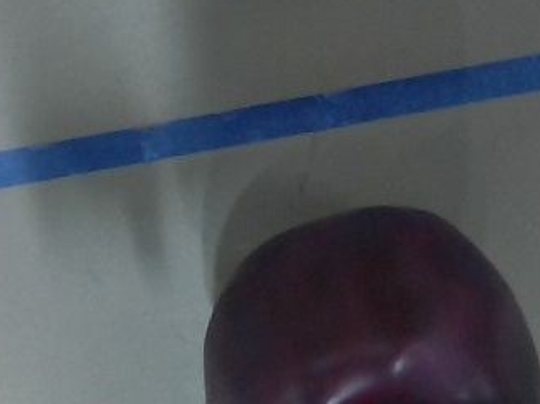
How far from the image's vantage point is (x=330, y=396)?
14.2 centimetres

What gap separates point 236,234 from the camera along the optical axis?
208 mm

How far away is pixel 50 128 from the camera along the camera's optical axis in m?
0.195

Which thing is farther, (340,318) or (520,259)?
(520,259)

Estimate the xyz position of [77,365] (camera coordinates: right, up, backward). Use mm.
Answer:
(-54, -45, -217)

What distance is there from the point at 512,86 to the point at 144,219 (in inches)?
4.04

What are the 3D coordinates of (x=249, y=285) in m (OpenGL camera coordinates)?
(-0.005, -0.018, -0.168)

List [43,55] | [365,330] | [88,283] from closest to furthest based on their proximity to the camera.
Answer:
[365,330] < [43,55] < [88,283]

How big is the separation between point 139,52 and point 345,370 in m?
0.095

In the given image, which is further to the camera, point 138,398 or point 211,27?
point 138,398

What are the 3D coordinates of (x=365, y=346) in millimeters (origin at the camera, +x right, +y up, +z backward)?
(18, -27, -144)

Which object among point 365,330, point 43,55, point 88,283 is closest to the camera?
point 365,330

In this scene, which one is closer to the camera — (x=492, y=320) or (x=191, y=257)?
(x=492, y=320)

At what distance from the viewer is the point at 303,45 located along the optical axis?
192 millimetres

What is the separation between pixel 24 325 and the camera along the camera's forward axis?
212 mm

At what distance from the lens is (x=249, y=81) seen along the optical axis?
19.4 cm

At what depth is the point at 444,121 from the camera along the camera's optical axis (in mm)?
201

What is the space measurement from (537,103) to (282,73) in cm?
6.8

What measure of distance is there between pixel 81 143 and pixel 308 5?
0.221 ft

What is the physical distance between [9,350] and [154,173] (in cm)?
6.5

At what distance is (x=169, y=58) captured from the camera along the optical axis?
0.628 ft

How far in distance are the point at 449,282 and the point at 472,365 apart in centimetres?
1.7

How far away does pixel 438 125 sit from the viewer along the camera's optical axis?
0.201m
